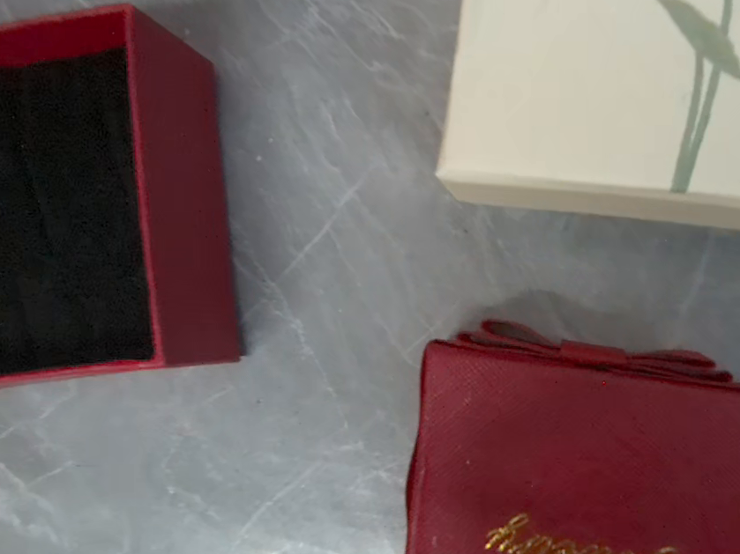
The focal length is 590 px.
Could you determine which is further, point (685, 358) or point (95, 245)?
point (95, 245)

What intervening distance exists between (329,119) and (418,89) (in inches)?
1.06

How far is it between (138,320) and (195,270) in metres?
0.019

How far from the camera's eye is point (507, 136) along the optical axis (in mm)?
126

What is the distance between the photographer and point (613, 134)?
117 millimetres

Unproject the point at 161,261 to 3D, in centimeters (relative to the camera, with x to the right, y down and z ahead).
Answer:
(-4.7, -0.3, 16.4)

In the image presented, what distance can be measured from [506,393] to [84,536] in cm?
13.5

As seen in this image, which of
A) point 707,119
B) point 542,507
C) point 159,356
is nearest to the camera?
point 707,119

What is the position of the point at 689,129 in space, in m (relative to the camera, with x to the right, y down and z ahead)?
(0.065, -0.029, 0.112)

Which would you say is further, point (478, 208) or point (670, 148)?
point (478, 208)

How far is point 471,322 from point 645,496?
2.50 inches

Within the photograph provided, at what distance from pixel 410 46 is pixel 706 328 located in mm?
110

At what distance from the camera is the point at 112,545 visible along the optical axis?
0.639ft

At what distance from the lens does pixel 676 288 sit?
0.143 m

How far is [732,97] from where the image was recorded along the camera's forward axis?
0.109 metres

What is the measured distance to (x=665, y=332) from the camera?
143 millimetres

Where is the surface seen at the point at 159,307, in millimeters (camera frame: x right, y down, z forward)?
(-46, 8, 160)

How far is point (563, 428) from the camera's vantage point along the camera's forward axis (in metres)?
0.131

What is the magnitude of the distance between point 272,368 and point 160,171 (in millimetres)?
55

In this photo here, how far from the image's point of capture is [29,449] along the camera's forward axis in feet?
0.681

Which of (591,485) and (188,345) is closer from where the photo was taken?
(591,485)

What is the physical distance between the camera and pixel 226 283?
0.610 ft

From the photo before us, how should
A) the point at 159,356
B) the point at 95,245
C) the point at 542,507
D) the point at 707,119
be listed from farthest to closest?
the point at 95,245, the point at 159,356, the point at 542,507, the point at 707,119
